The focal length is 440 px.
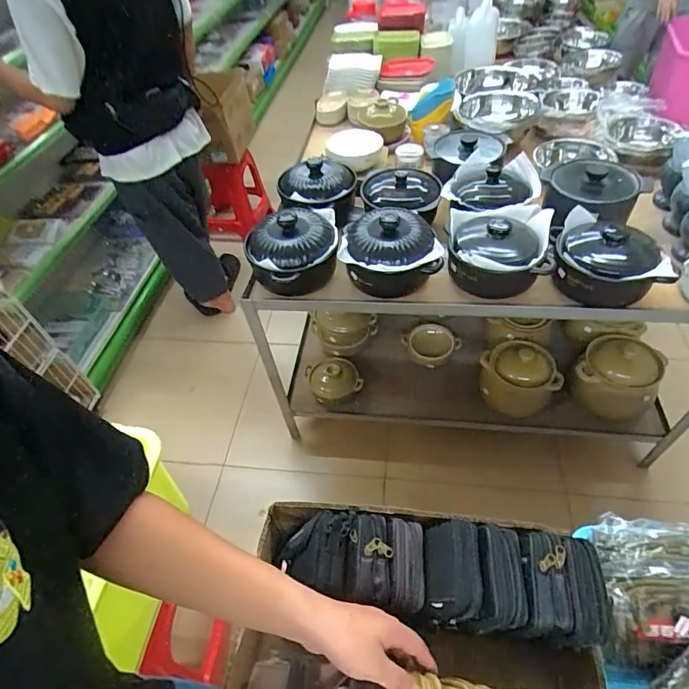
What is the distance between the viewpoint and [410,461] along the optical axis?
162.1 cm

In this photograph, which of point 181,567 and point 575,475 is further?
point 575,475

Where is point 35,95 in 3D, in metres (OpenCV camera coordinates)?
(-0.815, -0.655, 1.168)

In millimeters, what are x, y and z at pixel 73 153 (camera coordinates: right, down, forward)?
(-1195, -841, 1955)

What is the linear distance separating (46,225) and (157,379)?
78.2cm

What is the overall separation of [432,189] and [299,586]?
110.7 cm

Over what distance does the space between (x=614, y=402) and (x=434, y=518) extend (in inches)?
43.23

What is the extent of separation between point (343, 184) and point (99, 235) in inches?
69.22

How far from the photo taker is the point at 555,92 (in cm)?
176.0

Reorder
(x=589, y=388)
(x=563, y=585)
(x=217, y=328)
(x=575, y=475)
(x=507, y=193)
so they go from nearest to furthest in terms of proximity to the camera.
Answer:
1. (x=563, y=585)
2. (x=507, y=193)
3. (x=589, y=388)
4. (x=575, y=475)
5. (x=217, y=328)

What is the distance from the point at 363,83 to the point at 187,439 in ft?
5.25

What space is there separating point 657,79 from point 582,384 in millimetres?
1625

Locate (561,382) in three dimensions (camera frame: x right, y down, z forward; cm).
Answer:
(68.7, 12.0, 140.3)

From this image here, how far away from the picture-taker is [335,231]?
1.11 m

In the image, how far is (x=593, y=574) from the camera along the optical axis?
1.686 feet

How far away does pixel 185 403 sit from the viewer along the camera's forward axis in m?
2.03

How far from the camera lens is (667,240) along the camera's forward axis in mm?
1320

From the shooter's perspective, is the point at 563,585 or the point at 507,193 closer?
the point at 563,585

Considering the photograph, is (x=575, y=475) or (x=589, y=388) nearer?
(x=589, y=388)

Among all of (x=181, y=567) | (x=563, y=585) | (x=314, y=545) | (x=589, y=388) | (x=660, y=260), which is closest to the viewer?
(x=181, y=567)

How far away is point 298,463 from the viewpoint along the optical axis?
1.73 m

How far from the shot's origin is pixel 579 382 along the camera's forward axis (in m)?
1.41

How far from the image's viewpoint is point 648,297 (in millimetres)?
1042
